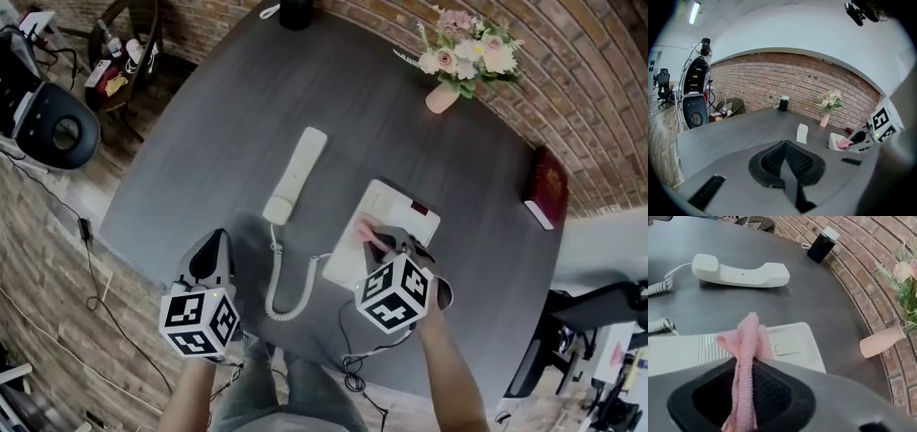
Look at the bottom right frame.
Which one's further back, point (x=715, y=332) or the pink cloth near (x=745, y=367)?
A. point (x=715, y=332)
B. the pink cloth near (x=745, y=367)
A
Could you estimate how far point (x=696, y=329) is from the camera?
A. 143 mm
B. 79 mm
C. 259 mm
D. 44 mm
A
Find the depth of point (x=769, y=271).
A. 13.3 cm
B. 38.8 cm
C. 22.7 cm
C
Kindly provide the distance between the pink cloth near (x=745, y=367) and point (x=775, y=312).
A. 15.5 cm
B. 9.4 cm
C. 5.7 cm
A
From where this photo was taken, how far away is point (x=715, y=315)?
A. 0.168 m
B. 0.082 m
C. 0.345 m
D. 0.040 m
A
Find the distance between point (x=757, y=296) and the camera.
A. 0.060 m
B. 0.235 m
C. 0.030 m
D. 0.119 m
B
